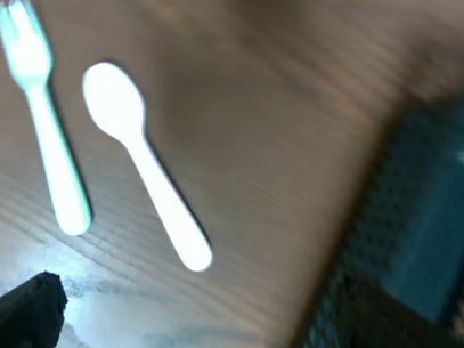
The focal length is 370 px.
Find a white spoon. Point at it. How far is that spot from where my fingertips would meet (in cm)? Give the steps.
Where the fingertips would meet: pixel (190, 293), depth: about 9.5 cm
White spoon: pixel (114, 99), depth: about 26.1 cm
Forward = object depth - fingertip depth = 26.1 - 9.5 = 16.6 cm
Right of the fingertips: about -5.5 cm
Down from the fingertips: about -7.8 cm
Total distance = sqrt(forward^2 + right^2 + down^2) = sqrt(16.6^2 + (-5.5)^2 + (-7.8)^2) = 19.1 cm
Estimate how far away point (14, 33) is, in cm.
25.3
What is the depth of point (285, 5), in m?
0.280
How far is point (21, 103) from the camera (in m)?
0.256
